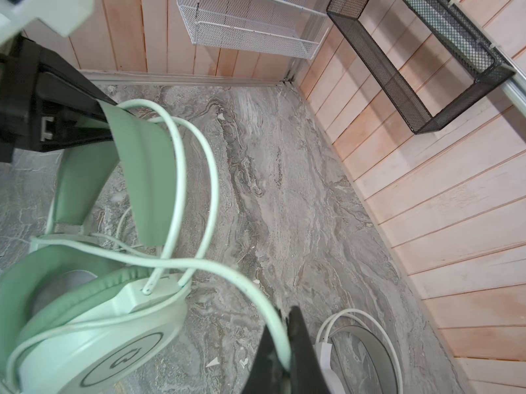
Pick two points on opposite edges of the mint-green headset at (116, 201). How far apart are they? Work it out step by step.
Physical span: about 20.4 cm
Opposite edges: (105, 103), (137, 367)
Span in the image = sqrt((137 - 105)^2 + (367 - 103)^2) = 266 px
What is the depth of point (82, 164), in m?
0.21
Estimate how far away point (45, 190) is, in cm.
35.3
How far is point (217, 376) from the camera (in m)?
0.34
